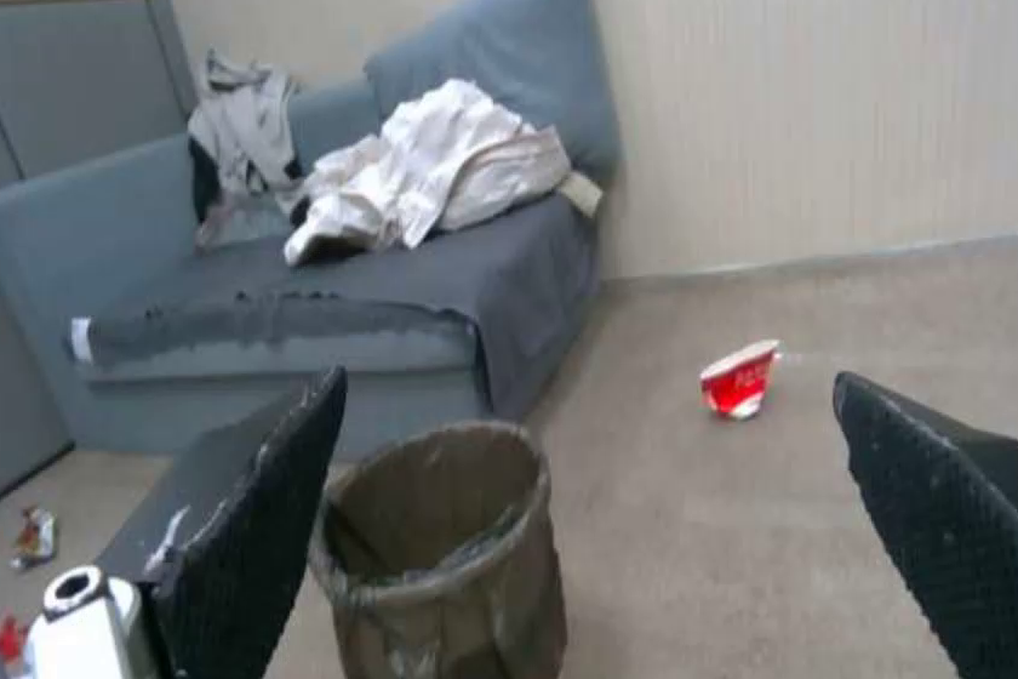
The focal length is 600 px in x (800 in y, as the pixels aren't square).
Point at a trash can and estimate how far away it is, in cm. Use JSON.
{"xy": [419, 672], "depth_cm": 51.9}
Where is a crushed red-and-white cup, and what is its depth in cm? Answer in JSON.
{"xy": [735, 384], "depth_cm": 105.3}
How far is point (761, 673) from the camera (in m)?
0.67
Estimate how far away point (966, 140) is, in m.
1.31
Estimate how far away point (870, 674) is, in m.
0.64
